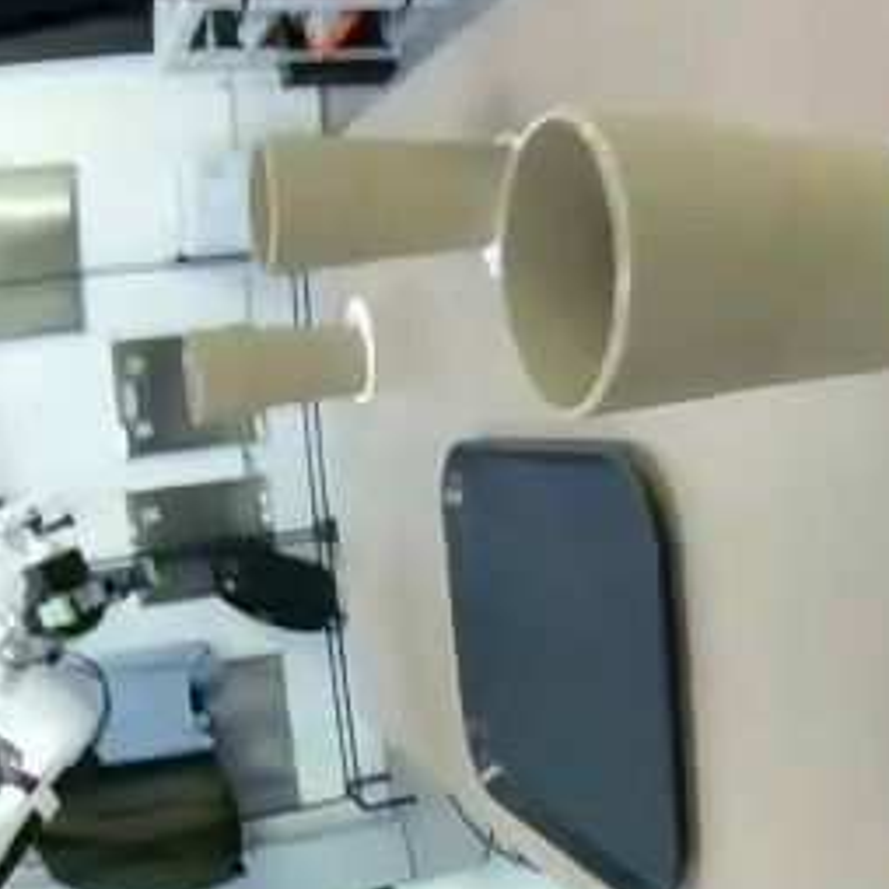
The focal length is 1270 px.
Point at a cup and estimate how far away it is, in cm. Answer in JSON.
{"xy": [680, 257], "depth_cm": 30.9}
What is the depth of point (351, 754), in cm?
470.2
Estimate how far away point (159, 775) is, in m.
4.20
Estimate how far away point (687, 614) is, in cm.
63.8
